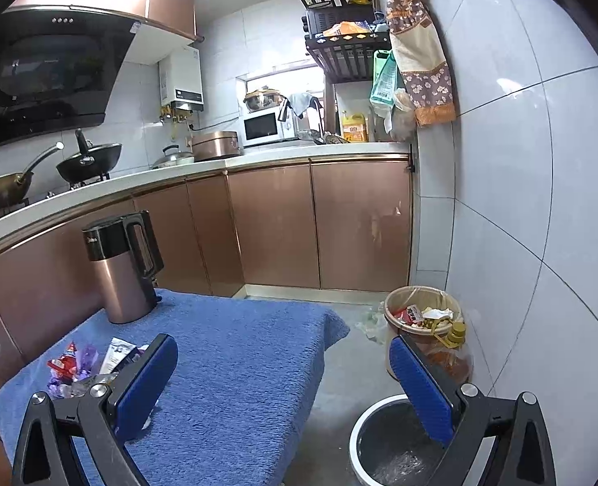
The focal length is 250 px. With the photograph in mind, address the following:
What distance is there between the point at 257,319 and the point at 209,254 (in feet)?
2.430

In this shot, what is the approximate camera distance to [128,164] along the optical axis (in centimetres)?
117.8

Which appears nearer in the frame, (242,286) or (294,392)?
(294,392)

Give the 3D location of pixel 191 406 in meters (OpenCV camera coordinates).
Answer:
(-0.142, 0.217, 0.264)

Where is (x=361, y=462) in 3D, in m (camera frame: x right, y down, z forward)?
(0.123, 0.391, 0.317)

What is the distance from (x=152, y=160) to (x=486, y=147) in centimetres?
167.4

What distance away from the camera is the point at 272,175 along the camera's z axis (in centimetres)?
117.0

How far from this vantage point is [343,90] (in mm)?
1403

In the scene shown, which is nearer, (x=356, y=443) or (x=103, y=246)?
(x=356, y=443)

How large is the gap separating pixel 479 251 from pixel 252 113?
1.616 metres

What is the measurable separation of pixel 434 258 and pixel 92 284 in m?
1.193

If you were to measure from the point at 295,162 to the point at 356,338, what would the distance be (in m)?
0.830

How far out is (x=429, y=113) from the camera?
2.073 ft

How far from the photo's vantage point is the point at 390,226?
1087 mm

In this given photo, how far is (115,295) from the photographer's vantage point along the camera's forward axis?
450 mm

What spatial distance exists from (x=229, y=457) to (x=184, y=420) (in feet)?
0.283

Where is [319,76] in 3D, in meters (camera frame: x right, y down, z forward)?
(0.161, -1.159, 1.475)

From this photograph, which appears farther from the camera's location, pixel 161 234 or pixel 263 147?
pixel 263 147

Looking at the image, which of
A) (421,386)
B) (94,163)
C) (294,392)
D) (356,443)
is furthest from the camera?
(94,163)

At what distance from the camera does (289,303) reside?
1.660 feet

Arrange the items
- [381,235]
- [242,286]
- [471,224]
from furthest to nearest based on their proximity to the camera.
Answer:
[242,286], [381,235], [471,224]

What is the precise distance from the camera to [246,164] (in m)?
1.186

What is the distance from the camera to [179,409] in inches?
10.12
